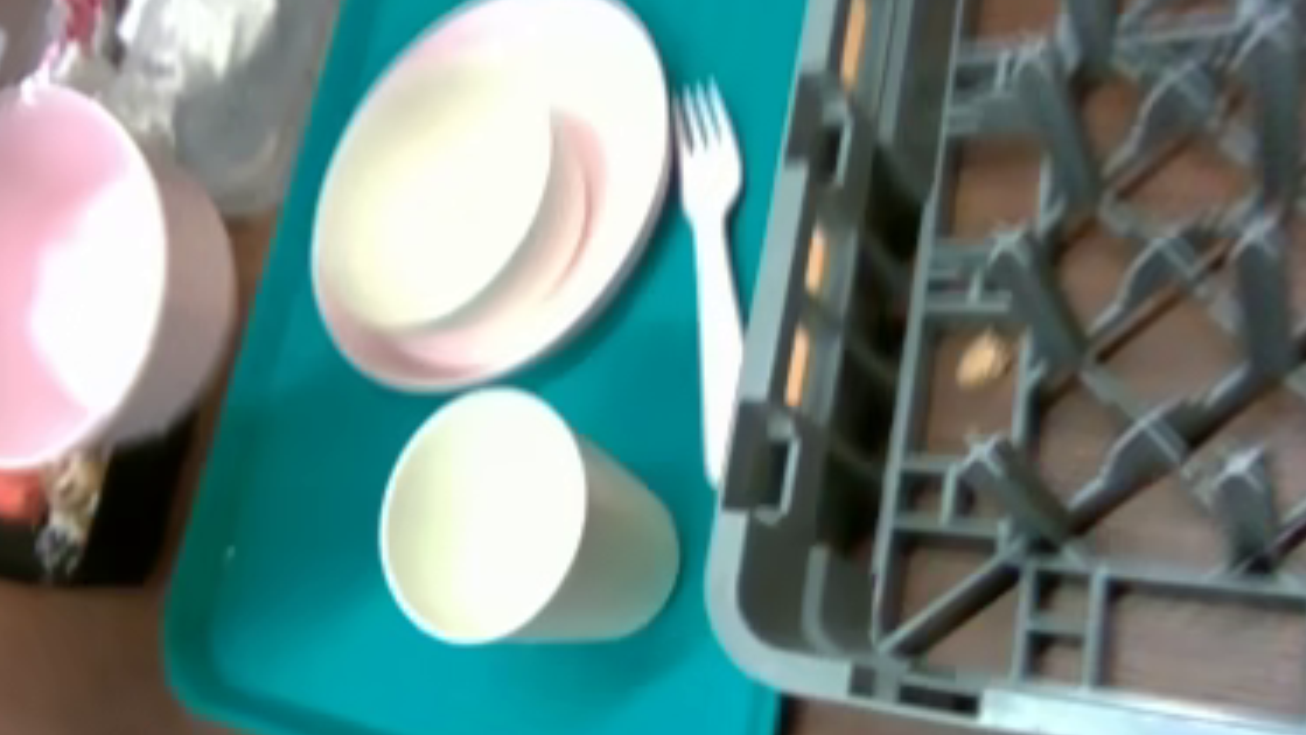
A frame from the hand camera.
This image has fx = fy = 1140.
width (the cup at (526,526)) - 3.7 inches
lens-to-fork at (705,124) distance - 17.3 inches
nearer item, the dish rack at (1265,330) vs the cup at (526,526) - the dish rack
